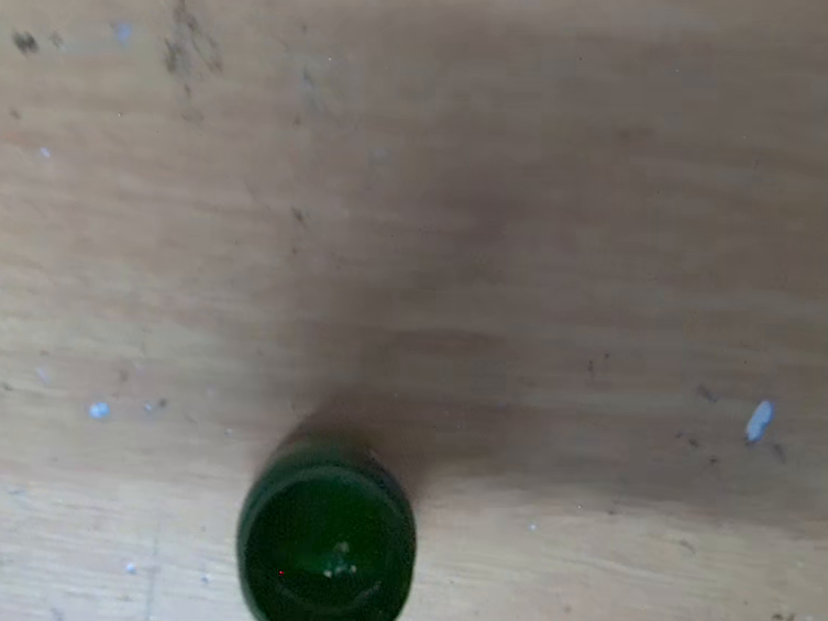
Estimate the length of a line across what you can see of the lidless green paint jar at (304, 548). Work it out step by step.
Physical span ≈ 3.0 cm
Endpoints: (238, 548), (414, 548)
Span in pixels = 414 − 238 = 176 px
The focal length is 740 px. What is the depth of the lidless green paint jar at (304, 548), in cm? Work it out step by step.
Distance from the camera = focal length × physical span / span in pixels = 740 × 3.0 / 176 = 12.6 cm
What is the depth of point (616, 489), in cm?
15.3
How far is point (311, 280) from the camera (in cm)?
15.7
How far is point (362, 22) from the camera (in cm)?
15.8
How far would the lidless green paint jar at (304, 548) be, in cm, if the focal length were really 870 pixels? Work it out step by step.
Distance from the camera = focal length × physical span / span in pixels = 870 × 3.0 / 176 = 14.8 cm
